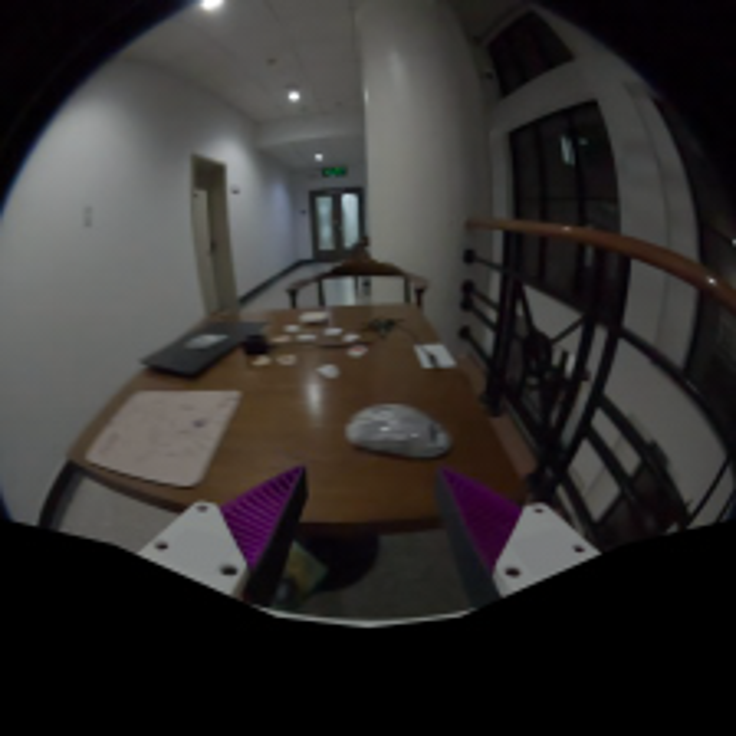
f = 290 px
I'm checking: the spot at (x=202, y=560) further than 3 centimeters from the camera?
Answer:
Yes.
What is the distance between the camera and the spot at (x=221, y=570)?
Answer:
Roughly 6.1 centimeters.
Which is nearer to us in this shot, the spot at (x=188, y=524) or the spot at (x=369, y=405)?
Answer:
The spot at (x=188, y=524).
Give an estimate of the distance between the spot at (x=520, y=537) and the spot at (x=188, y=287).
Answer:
Roughly 308.3 centimeters.
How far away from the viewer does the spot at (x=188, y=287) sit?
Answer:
Roughly 239.0 centimeters.
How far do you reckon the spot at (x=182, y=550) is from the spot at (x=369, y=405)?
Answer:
Roughly 25.4 centimeters.
